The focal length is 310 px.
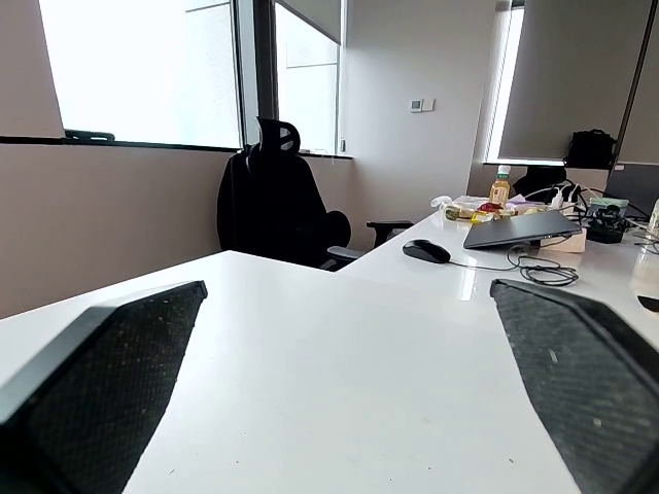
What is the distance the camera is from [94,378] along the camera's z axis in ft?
0.180

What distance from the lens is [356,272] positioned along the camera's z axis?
1.841ft

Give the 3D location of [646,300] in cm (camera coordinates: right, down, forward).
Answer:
(48.5, 5.2, 49.4)

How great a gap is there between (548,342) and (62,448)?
9.3cm

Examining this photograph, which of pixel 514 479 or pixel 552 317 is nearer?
pixel 552 317

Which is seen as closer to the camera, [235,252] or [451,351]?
[451,351]

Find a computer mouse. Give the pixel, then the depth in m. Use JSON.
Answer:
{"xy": [425, 252], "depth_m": 0.647}

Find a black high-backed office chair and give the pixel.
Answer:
[273,201]

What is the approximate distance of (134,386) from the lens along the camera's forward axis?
0.065 m

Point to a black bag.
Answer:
[591, 149]

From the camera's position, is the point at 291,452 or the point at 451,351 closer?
the point at 291,452

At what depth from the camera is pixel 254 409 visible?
249 mm

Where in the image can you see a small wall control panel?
(419, 106)

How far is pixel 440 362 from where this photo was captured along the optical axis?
31.9 centimetres

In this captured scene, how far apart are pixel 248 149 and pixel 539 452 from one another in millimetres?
1238

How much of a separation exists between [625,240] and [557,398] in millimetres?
1172

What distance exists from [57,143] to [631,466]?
1.229 m

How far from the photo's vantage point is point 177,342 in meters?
0.081

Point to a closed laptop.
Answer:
(520,228)

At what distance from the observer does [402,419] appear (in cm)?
24.6

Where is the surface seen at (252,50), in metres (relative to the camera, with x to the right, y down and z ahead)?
(-0.450, -1.100, 1.595)

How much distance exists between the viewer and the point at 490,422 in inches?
9.77
